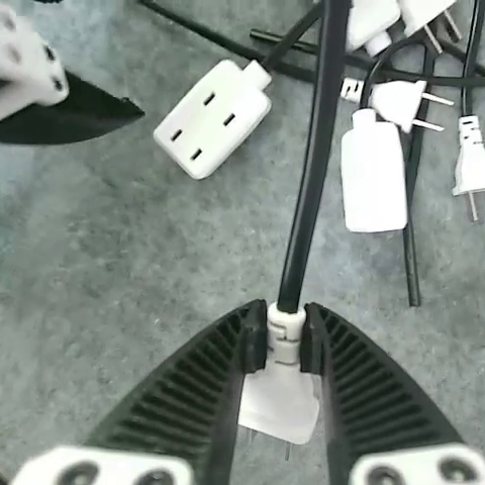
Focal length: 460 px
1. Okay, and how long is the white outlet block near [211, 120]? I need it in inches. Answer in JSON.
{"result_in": 2.3}
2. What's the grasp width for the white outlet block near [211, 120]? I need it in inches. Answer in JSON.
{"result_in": 1.3}
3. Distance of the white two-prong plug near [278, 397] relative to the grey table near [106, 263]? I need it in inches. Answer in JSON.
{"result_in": 5.6}
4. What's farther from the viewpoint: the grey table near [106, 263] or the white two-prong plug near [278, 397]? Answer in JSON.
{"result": "grey table"}
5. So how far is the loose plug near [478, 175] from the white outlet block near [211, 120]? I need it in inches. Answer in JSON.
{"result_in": 5.3}
